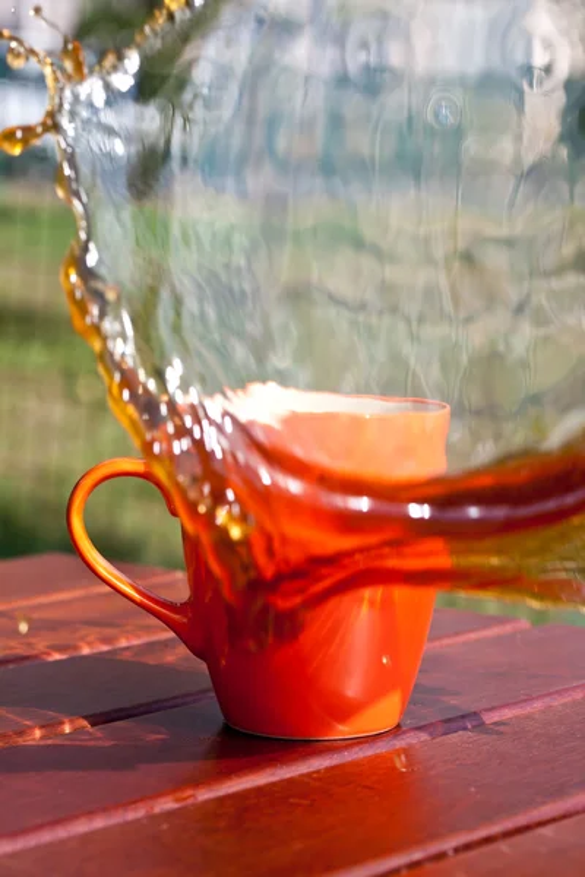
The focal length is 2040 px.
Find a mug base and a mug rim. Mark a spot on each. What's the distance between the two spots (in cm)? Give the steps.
Mug base: pixel (312, 738), depth ≈ 61.2 cm
Mug rim: pixel (323, 404), depth ≈ 62.1 cm
Difference in the image plane ≈ 10.1 cm
Depth difference = 62.1 - 61.2 = 0.9 cm
Straight-line distance = √(difference in the image plane² + depth difference²) = √(10.1² + 0.9²) = 10.1 cm
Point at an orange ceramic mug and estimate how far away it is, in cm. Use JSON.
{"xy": [337, 630], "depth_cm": 60.8}
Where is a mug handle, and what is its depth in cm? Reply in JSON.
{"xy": [100, 562], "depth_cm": 64.3}
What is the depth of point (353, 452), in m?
0.584
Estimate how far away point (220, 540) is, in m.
0.596
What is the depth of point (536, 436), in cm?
58.1
